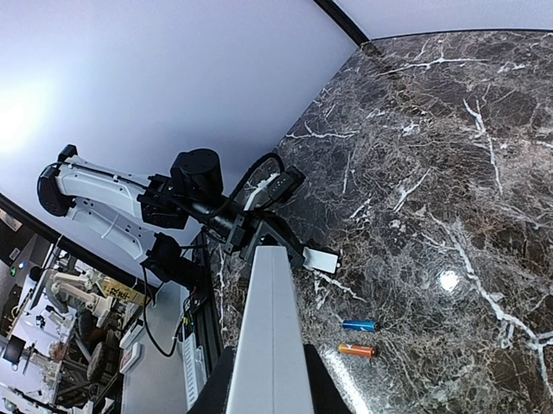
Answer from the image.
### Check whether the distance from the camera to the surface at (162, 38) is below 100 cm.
yes

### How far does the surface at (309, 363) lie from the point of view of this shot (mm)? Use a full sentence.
The distance between the lens and the surface at (309, 363) is 78 mm.

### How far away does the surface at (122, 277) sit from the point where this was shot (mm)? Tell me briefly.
The surface at (122, 277) sits 841 mm from the camera.

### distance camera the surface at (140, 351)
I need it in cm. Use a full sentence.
The surface at (140, 351) lies at roughly 73.8 cm from the camera.

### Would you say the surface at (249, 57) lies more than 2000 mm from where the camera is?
no

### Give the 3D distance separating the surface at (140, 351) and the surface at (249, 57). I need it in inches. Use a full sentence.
The segment joining the surface at (140, 351) and the surface at (249, 57) has a length of 34.3 in.

